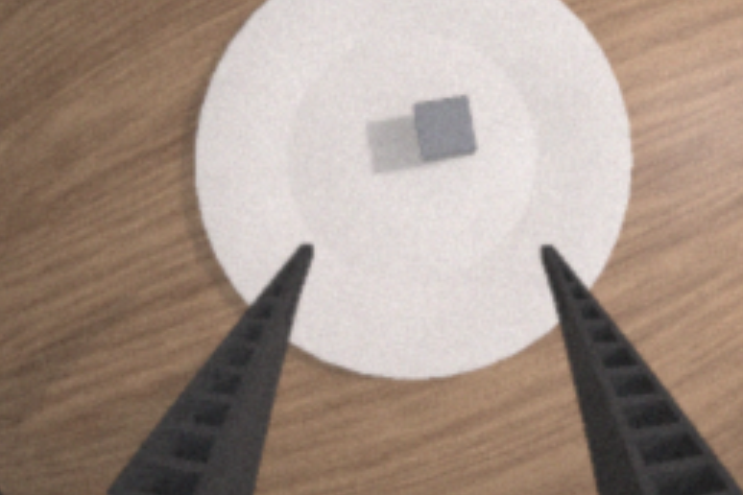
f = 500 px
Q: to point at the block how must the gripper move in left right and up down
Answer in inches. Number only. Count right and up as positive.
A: (0.3, 0.1)
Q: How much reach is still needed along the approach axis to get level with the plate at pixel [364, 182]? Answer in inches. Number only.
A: 4.3
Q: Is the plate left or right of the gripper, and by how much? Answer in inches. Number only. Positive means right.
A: -1.3
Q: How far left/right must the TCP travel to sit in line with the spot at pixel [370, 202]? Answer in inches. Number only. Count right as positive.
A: -1.2
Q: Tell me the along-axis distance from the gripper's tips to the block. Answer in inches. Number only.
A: 3.9
